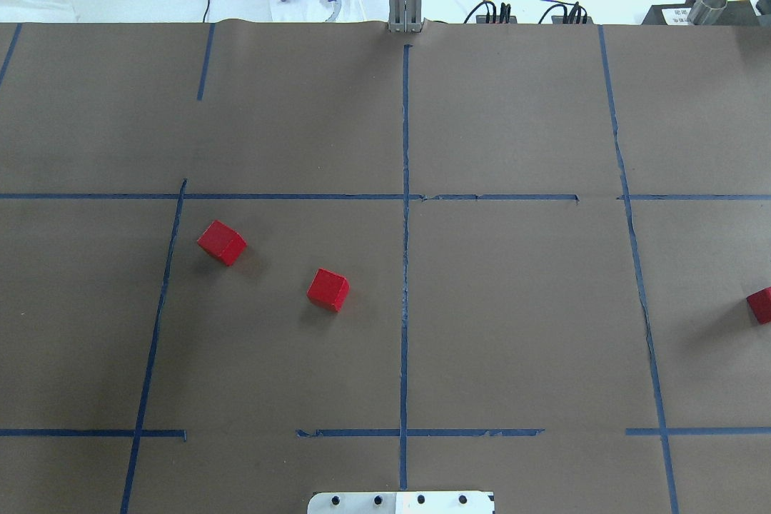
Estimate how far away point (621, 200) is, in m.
0.898
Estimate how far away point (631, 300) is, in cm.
83.1
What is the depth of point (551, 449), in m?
0.753
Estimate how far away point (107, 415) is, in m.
0.759
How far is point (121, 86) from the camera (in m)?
0.979
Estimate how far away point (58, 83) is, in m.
0.977
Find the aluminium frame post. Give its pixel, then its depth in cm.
(405, 16), 99.4 cm
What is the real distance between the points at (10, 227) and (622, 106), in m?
1.138
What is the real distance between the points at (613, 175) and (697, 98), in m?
0.254
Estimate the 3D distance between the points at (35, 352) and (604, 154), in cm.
102.6
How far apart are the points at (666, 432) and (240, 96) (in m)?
0.952
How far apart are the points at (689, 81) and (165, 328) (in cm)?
107.2
